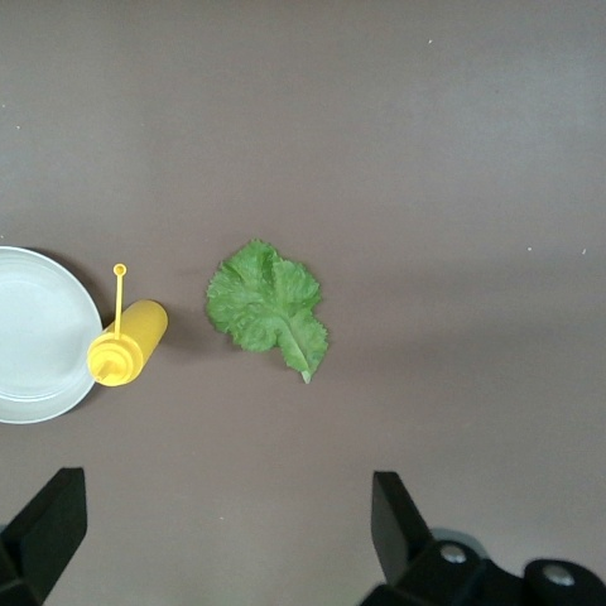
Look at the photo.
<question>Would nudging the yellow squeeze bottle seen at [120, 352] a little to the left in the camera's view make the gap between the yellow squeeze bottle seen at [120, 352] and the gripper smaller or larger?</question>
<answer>Larger.</answer>
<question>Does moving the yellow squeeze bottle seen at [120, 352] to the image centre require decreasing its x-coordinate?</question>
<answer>No.</answer>
